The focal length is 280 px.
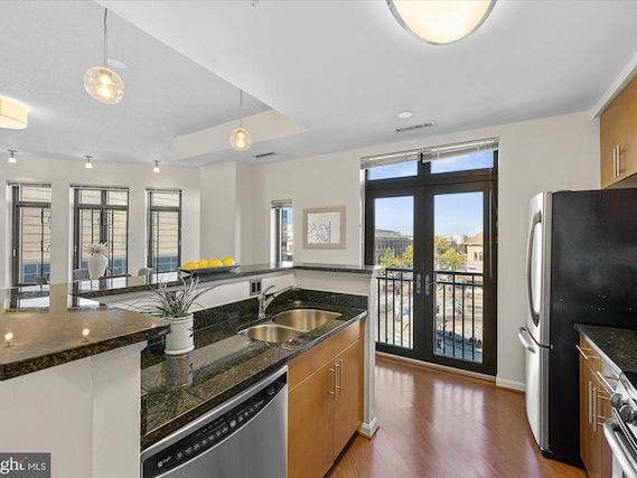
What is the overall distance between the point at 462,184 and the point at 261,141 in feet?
7.81

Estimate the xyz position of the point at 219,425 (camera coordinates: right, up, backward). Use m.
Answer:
(-0.33, -0.62, -0.97)

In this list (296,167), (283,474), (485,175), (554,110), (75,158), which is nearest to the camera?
(283,474)

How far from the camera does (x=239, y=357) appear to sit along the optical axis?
1.26 meters

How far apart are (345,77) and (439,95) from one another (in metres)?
0.81

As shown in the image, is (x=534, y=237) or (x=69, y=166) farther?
(x=69, y=166)

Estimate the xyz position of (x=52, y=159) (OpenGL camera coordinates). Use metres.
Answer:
(-4.67, 1.40, -5.24)

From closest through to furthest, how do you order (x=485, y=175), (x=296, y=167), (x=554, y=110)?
(x=554, y=110)
(x=485, y=175)
(x=296, y=167)

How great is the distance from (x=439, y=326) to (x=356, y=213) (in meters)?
1.69

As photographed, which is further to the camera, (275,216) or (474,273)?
(275,216)

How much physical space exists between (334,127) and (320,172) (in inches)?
43.3

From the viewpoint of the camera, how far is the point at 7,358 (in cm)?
51

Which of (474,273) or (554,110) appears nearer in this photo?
(554,110)

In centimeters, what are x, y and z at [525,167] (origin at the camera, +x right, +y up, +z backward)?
(204, 71, -271)

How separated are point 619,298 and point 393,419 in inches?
70.5

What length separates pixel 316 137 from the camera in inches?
130

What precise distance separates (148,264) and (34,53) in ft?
13.6

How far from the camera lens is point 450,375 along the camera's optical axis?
3.03 metres

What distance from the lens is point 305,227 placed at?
166 inches

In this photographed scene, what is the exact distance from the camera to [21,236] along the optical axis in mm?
5257

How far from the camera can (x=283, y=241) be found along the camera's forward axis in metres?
4.66

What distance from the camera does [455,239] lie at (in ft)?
10.3

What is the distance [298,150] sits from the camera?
3843 millimetres
